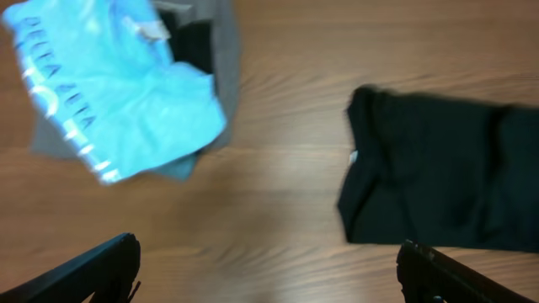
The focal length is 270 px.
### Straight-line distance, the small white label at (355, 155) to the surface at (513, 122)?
Approximately 26.7 centimeters

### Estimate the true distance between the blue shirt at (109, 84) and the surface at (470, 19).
Approximately 57.5 centimeters

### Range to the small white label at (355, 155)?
Approximately 44.9 centimeters

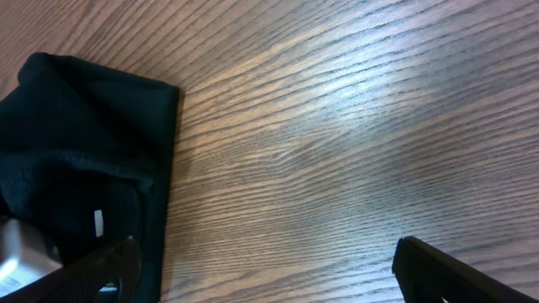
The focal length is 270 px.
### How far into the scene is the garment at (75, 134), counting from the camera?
Approximately 20.3 centimeters

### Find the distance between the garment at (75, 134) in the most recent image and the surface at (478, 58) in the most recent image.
Approximately 26.8 centimeters

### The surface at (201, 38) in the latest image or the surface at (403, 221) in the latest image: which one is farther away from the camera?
The surface at (201, 38) in the latest image

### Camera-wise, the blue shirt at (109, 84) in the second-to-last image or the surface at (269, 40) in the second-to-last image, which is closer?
The blue shirt at (109, 84) in the second-to-last image

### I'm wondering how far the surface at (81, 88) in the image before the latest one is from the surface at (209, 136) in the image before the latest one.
Approximately 15.7 centimeters

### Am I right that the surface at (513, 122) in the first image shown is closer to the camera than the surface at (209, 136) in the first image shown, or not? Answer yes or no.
No

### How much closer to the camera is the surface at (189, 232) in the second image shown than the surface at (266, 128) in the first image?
19.8 centimeters

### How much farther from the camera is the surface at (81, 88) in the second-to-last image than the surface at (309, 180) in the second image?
11.8 centimeters

